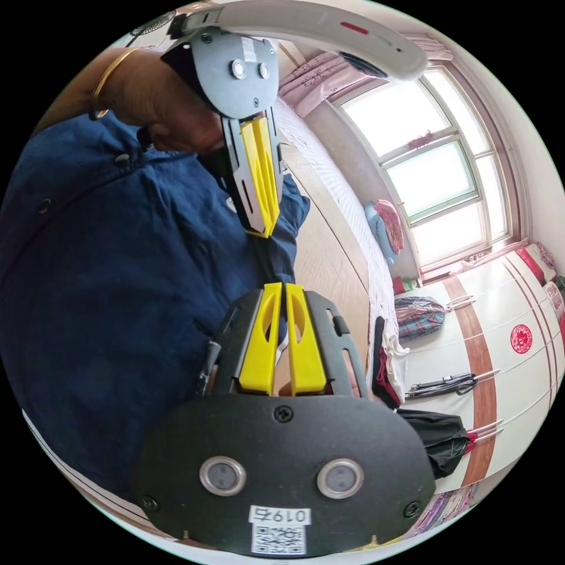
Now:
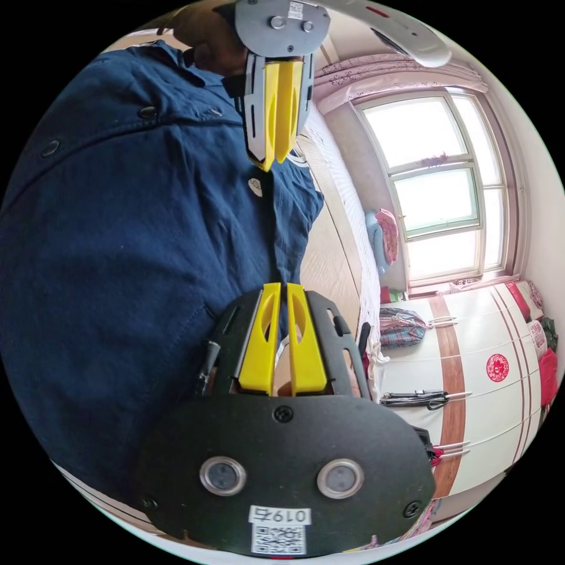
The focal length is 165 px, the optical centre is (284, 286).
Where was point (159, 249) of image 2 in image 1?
[148, 278]
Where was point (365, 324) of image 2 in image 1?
[379, 318]
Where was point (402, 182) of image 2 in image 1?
[394, 169]
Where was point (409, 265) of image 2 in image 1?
[417, 251]
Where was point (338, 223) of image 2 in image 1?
[332, 222]
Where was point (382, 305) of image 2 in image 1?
[397, 296]
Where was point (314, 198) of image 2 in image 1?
[299, 203]
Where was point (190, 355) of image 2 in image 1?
[185, 365]
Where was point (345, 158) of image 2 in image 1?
[333, 156]
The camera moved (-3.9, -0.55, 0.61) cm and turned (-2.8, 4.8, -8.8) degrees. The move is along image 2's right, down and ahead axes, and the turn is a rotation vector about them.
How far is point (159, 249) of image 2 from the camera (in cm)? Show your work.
In image 1: (148, 278)
Lens distortion: too large to triangulate
Estimated depth ~ 11.8 cm
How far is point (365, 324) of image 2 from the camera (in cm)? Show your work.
In image 1: (379, 318)
Lens distortion: too large to triangulate
Estimated depth ~ 84.5 cm
